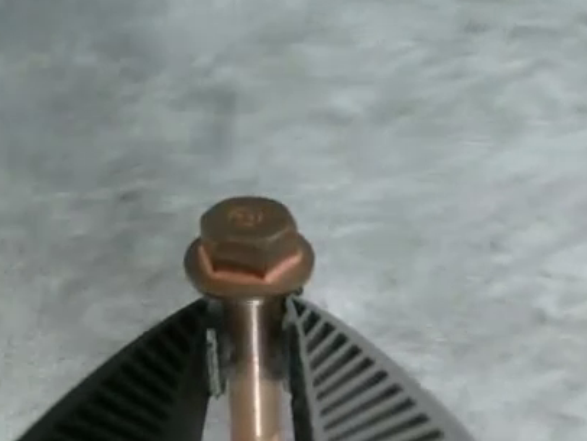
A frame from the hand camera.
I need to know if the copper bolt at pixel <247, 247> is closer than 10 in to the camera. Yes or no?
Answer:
yes
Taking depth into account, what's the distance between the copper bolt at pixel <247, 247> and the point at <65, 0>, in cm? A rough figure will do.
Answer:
10 cm
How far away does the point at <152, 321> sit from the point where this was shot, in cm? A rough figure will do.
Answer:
20 cm
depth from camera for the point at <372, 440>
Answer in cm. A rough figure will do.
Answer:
9 cm
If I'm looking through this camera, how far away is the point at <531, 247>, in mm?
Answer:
184 mm
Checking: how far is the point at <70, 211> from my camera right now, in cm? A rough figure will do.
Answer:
18 cm
